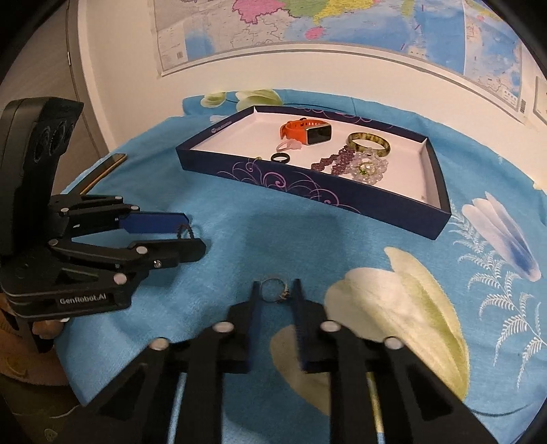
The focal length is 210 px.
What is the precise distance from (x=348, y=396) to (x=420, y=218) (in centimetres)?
14.6

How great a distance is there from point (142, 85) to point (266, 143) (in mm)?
702

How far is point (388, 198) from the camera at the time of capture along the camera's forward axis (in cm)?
14.2

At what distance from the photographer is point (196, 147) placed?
250mm

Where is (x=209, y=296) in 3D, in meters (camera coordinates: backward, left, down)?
(-0.129, 0.043, 0.040)

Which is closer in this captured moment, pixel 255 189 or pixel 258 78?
pixel 255 189

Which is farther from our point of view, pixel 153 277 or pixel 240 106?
pixel 240 106

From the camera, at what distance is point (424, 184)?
19.2cm

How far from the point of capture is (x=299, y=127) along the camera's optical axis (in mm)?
286

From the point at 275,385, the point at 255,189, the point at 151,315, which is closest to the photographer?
the point at 275,385

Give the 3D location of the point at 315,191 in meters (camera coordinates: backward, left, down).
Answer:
(-0.175, -0.035, -0.038)

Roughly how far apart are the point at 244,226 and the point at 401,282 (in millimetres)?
127

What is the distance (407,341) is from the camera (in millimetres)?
96

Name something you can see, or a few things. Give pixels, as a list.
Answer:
- silver ring (275,290)

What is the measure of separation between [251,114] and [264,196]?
22.9cm

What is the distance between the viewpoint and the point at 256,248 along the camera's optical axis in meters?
0.153

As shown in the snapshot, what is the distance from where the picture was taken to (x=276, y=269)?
0.460 feet

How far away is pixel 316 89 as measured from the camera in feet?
1.099
